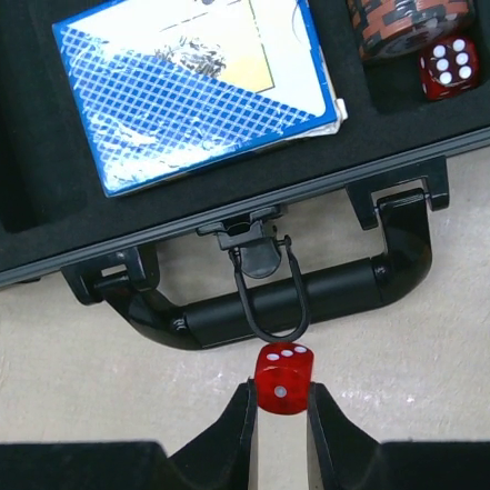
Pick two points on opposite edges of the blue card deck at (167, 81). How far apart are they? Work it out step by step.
Actual size: about 9.0 cm
Endpoints: (78, 108), (318, 38)
Size in pixels = sqrt((318 - 78)^2 + (108 - 38)^2) = 250 px
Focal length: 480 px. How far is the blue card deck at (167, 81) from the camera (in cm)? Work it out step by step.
Depth = focal length * actual size / size in pixels = 480 * 9.0 / 250 = 17.3 cm
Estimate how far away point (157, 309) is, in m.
0.216
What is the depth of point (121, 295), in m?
0.205
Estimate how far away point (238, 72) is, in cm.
16.5
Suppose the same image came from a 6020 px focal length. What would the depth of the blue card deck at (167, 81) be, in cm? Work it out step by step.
Depth = focal length * actual size / size in pixels = 6020 * 9.0 / 250 = 216.7 cm
